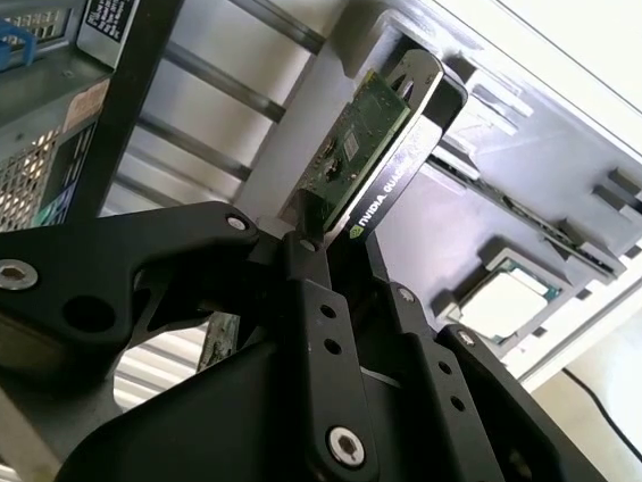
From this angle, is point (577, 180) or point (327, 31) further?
point (577, 180)

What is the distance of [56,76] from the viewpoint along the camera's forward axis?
167 millimetres

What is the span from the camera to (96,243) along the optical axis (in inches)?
3.10

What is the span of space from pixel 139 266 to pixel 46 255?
0.015 meters

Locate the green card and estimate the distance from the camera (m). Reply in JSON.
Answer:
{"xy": [361, 142], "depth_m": 0.135}

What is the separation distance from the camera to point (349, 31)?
0.688 ft

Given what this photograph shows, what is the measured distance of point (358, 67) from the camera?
0.680ft

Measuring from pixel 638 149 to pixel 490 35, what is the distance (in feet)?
0.352

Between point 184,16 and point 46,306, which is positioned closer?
point 46,306

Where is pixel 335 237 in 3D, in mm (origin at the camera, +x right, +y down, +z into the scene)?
(4, -1, 136)

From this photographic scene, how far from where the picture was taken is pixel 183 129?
0.237m

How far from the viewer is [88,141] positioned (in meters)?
0.217

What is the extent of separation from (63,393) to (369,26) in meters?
0.198

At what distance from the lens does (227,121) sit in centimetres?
23.5

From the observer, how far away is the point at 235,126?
23.7 centimetres

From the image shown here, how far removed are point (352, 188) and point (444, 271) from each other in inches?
6.52

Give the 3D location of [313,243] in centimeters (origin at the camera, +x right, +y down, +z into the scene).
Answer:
(-0.2, 0.1, 12.1)

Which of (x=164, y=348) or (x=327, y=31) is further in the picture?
(x=164, y=348)
